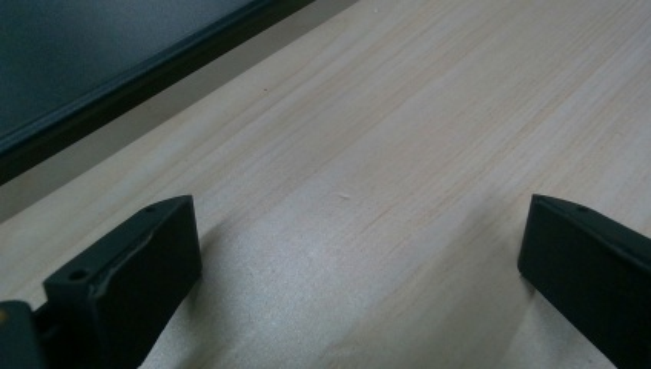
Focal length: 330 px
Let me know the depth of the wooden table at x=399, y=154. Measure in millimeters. 144 millimetres
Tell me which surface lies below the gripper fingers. A pale wood-grain surface
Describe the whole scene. Two dark gripper fingers are held apart over a pale wood-grain surface with nothing between them except a tiny light speck. A dark, flat object with a raised edge is partly visible in the upper left corner.
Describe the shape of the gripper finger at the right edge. Blocky, with an angled end
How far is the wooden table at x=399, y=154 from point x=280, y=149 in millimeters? 52 millimetres
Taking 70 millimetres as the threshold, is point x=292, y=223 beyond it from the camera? Yes
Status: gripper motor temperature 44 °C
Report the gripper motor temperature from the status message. 44 °C
